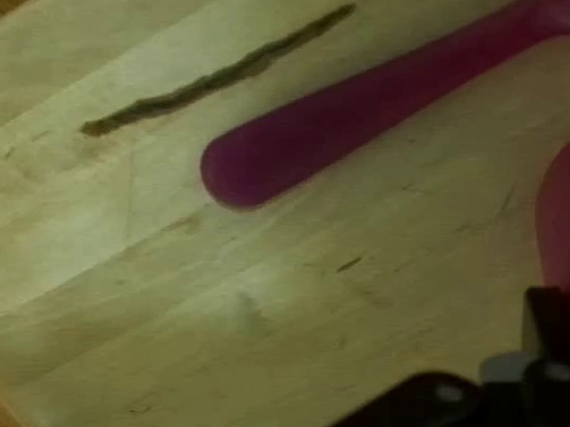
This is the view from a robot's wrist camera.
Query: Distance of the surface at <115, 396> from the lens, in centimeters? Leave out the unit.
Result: 26.6
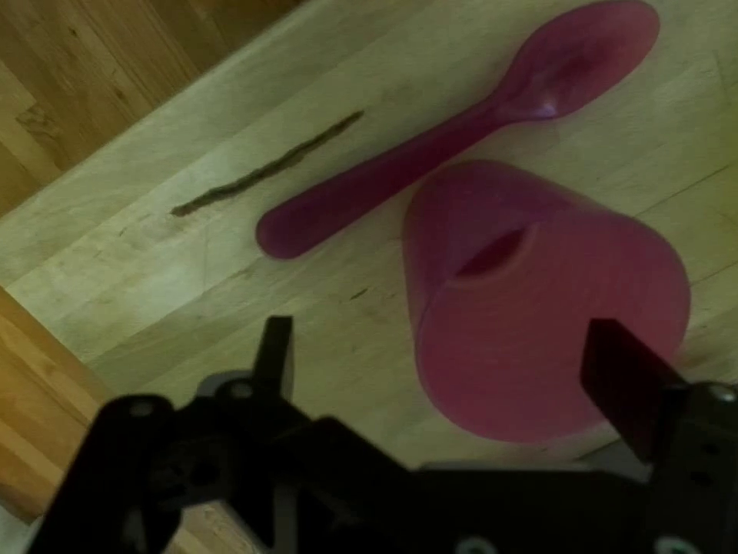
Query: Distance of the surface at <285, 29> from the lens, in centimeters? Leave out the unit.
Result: 19.1
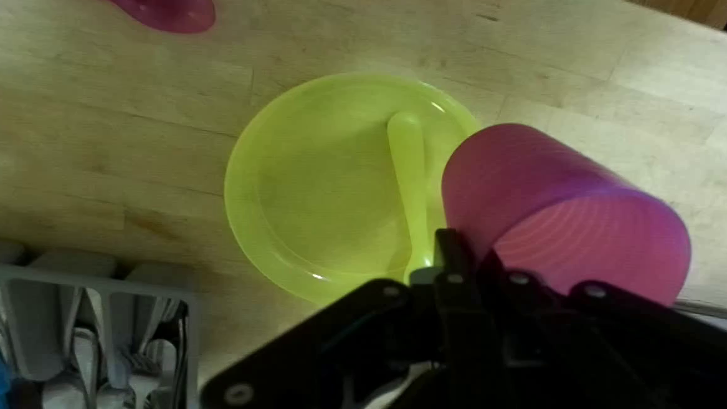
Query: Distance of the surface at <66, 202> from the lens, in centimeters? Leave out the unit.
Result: 32.2
